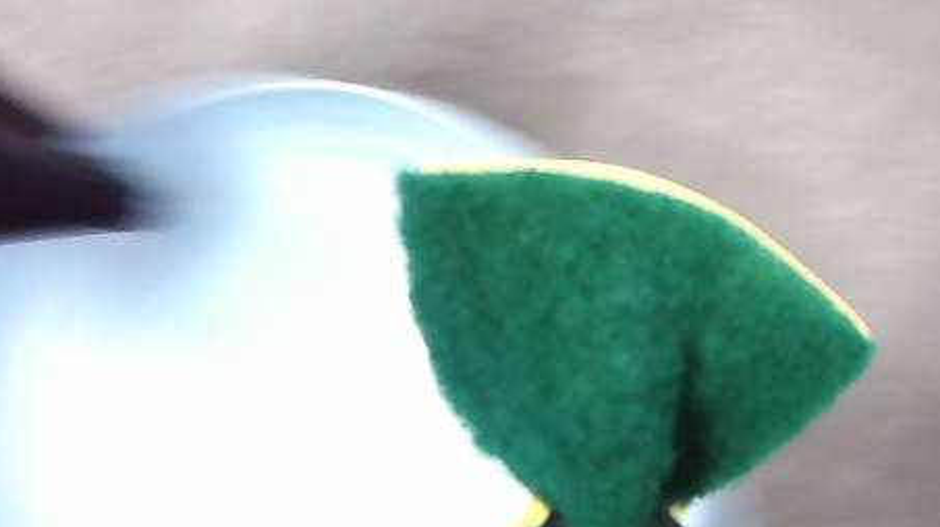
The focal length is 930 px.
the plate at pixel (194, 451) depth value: 27.2 cm
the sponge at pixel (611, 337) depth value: 11.8 cm
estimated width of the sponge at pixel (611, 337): 5.6 cm
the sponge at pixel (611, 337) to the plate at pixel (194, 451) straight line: 19.8 cm
